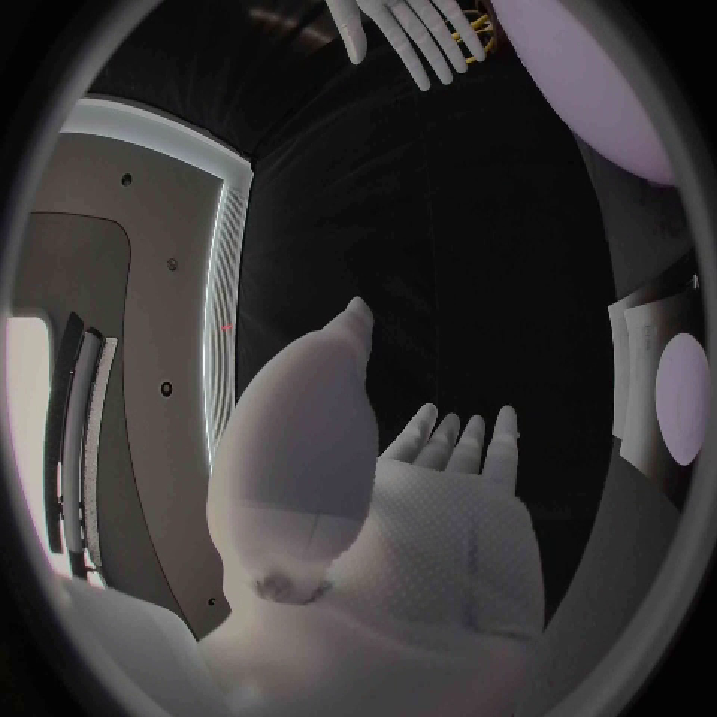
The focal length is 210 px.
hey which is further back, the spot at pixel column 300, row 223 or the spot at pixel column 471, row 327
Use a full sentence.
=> The farther one is the spot at pixel column 300, row 223.
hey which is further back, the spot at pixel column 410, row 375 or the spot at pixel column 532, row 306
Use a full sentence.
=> The farther one is the spot at pixel column 410, row 375.
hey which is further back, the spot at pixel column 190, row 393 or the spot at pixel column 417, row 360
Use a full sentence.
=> The farther one is the spot at pixel column 190, row 393.
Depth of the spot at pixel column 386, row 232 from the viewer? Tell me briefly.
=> I'd estimate 630 mm.
